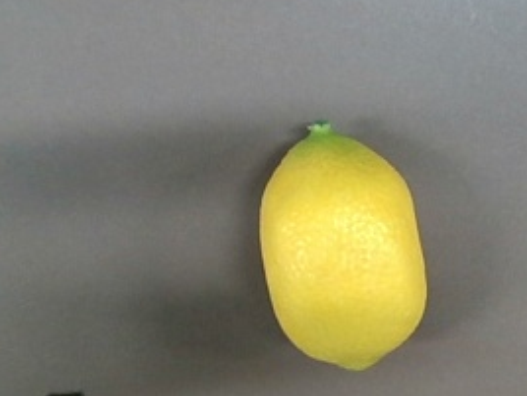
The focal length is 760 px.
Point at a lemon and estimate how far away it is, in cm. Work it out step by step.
Location: (343, 249)
Edge pixels: (316, 124), (365, 369)
Span in the image = sqrt((365 - 316)**2 + (369 - 124)**2) = 250 px
Real span ~ 9.4 cm
Distance from the camera = focal length * real span / span in the image = 760 * 9.4 / 250 = 28.6 cm
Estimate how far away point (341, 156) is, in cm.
27.9
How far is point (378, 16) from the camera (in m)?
0.309
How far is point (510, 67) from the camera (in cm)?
31.1
